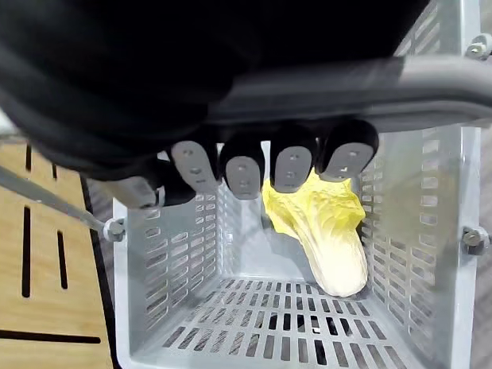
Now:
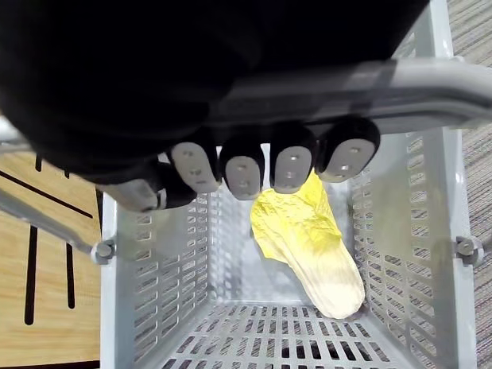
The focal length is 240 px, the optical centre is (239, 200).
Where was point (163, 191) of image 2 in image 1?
on the gripper
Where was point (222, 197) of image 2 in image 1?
hidden
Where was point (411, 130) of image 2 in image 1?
on the gripper
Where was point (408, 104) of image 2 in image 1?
on the gripper
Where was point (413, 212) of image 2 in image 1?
hidden
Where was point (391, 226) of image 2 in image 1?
hidden
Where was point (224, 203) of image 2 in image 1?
hidden
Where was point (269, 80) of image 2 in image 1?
on the gripper
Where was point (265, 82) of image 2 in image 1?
on the gripper
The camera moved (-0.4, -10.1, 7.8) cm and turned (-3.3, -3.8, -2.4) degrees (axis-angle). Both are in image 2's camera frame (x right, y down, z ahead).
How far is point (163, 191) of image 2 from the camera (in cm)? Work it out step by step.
Match in image 1: it moves with the camera, so can't triangulate
Estimated depth: about 9.7 cm
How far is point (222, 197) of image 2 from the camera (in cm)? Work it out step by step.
Match in image 1: hidden, so can't triangulate
Estimated depth: about 34.8 cm
